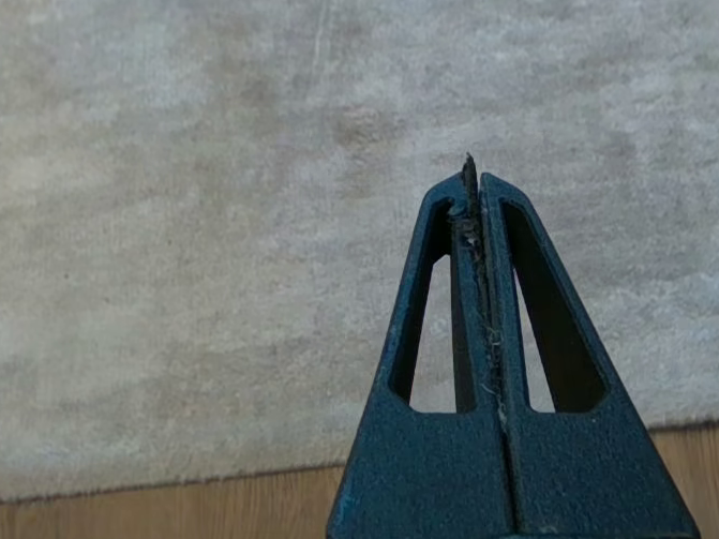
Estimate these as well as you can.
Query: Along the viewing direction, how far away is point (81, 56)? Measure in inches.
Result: 30.9
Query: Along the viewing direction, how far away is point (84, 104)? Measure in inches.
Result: 30.4
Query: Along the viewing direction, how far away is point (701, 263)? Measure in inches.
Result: 24.6
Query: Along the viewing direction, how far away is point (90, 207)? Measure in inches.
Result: 29.3
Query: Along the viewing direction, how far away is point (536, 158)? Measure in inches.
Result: 26.6
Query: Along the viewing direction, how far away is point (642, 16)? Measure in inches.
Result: 27.1
